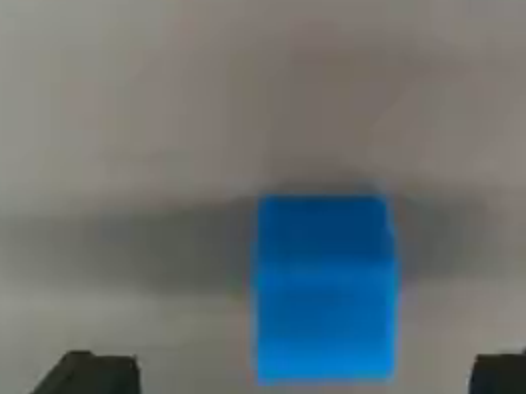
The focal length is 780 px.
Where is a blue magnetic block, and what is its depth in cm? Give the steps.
Position in the image: (325, 249)
Endpoints: (326, 197), (326, 379)
Size in pixels = 379 − 197 = 182 px
Real size ≈ 4.9 cm
Distance = focal length × real size / size in pixels = 780 × 4.9 / 182 = 21.0 cm
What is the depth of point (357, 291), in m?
0.194
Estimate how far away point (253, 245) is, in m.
0.225
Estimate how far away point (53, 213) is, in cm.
21.6
